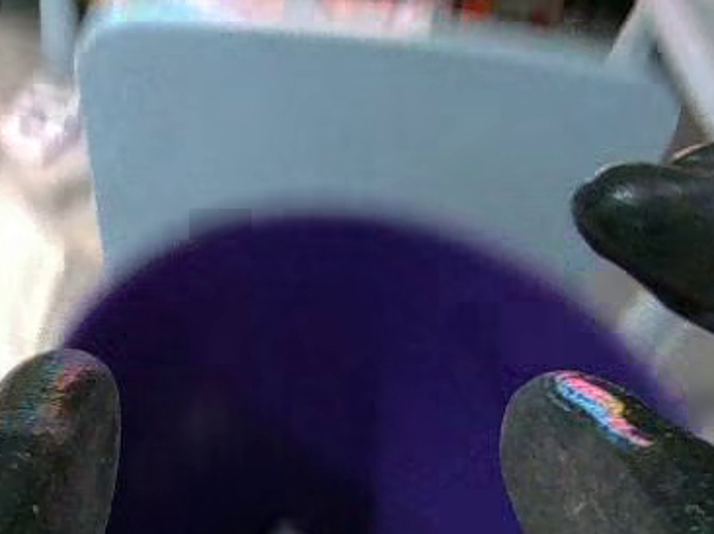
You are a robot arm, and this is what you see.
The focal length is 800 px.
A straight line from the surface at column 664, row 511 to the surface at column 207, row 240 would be 33.5 cm long.
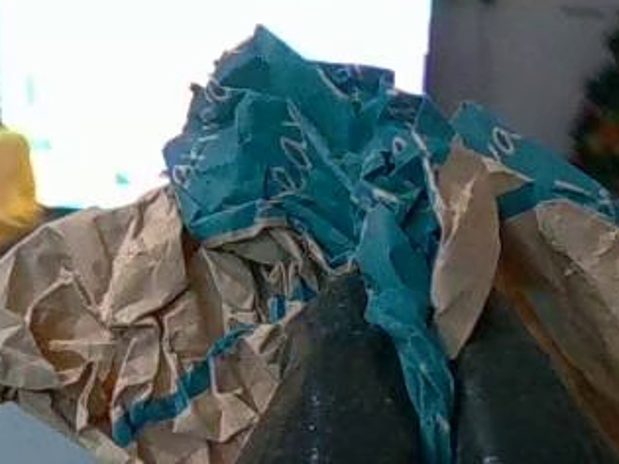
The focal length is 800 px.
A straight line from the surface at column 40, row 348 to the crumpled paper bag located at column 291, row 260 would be 4.2 cm long.
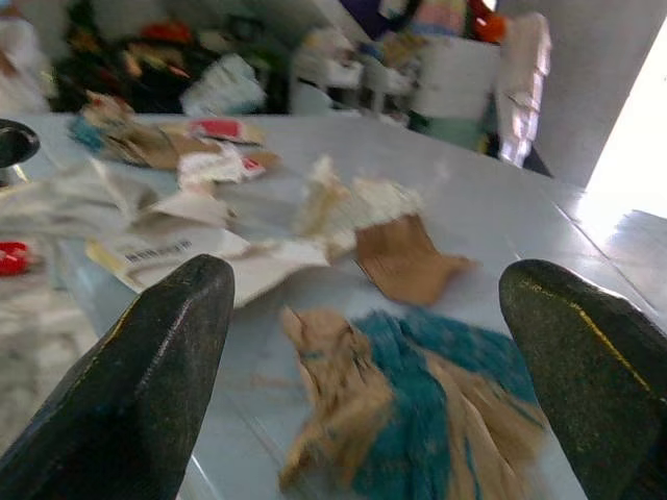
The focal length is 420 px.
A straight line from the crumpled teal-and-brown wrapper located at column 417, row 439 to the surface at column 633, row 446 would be 12.1 cm long.
